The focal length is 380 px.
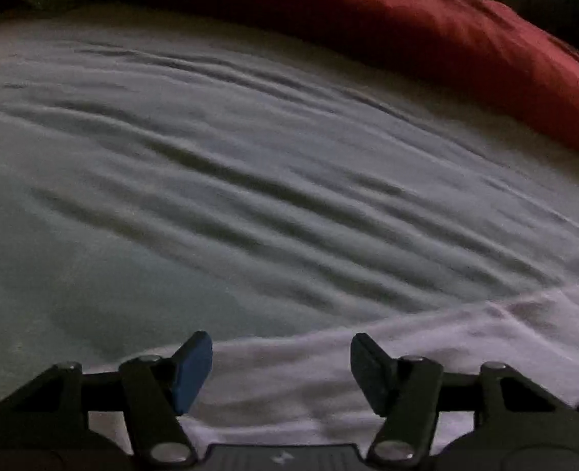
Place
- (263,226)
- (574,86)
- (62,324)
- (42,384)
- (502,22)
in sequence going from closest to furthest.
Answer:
(42,384)
(62,324)
(263,226)
(574,86)
(502,22)

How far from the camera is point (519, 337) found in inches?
9.10

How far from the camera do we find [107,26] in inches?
16.75

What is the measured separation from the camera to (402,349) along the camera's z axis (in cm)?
21.0

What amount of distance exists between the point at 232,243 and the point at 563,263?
1.016 feet

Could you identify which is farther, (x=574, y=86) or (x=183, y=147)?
(x=574, y=86)

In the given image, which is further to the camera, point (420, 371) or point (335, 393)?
point (335, 393)

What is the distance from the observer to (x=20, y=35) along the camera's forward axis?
1.290 ft

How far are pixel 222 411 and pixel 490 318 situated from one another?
7.52 inches

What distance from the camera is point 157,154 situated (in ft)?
0.91

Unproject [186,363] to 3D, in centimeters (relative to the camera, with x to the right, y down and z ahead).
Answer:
(-2.9, 3.7, 10.1)

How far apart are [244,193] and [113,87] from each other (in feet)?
0.63

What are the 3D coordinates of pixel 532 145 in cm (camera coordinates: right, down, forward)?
(33.6, -12.7, 43.9)

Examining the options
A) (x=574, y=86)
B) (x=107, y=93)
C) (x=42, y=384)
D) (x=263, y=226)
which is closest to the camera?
(x=42, y=384)

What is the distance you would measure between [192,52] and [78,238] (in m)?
0.28

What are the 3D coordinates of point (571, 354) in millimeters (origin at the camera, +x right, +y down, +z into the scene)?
(224, 92, 228)

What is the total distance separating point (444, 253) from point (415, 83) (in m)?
0.30

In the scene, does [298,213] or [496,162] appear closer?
[298,213]

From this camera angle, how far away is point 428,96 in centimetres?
44.2

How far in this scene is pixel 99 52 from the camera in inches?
14.69

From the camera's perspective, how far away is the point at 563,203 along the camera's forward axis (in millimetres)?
367

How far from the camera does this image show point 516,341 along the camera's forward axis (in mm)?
229
